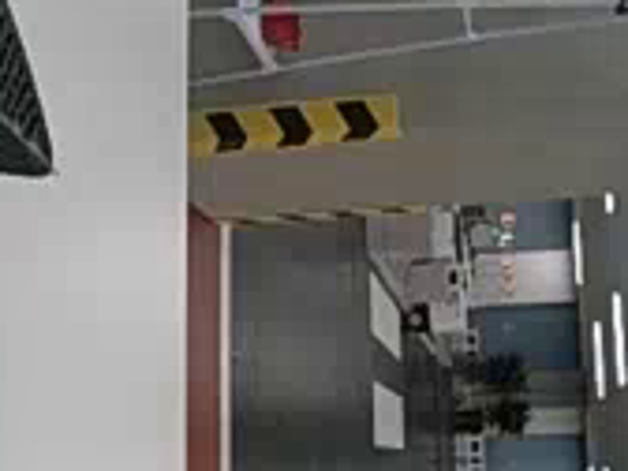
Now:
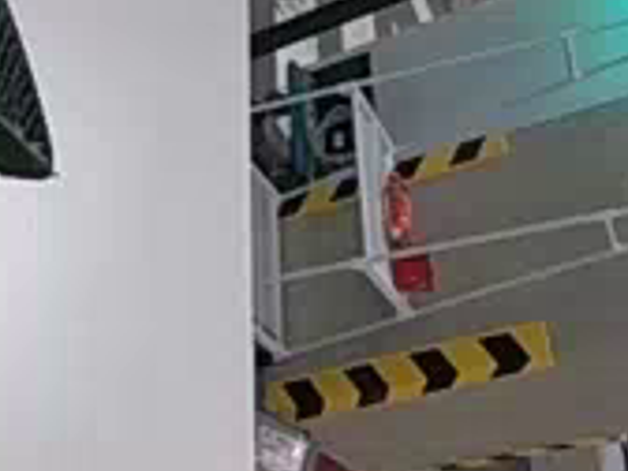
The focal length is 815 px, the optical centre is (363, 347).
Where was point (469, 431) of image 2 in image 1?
[315, 188]
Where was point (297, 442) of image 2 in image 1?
hidden
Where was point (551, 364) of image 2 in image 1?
[398, 135]
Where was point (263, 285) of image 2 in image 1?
hidden
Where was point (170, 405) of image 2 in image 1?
[145, 161]
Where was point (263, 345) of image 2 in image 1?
hidden
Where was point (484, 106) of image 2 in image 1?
out of view
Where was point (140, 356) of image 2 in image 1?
[131, 129]
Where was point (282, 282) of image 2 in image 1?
hidden
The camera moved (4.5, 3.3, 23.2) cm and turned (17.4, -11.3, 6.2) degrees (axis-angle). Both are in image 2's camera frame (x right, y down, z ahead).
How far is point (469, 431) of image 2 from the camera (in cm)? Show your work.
In image 1: (315, 188)
Lens distortion: small
Corrected for the turn = (315, 188) rotated by (-17.4, 11.3, -6.2) degrees = (474, 435)
Shift in x = 474 - 469 = 5 px, too small to triangulate
Estimated depth ≈ 250.8 cm
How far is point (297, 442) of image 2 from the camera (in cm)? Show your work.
In image 1: hidden, so can't triangulate
Estimated depth ≈ 208.4 cm
